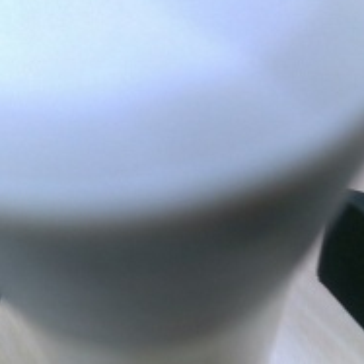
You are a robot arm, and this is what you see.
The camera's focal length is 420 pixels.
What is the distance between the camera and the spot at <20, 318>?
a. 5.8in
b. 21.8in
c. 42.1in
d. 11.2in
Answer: a. 5.8in
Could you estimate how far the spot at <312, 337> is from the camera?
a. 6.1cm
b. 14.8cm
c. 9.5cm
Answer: b. 14.8cm
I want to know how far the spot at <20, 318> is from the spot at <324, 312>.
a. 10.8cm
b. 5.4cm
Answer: a. 10.8cm
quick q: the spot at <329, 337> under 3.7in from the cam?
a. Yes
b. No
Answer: b. No
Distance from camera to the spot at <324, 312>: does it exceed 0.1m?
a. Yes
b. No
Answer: a. Yes
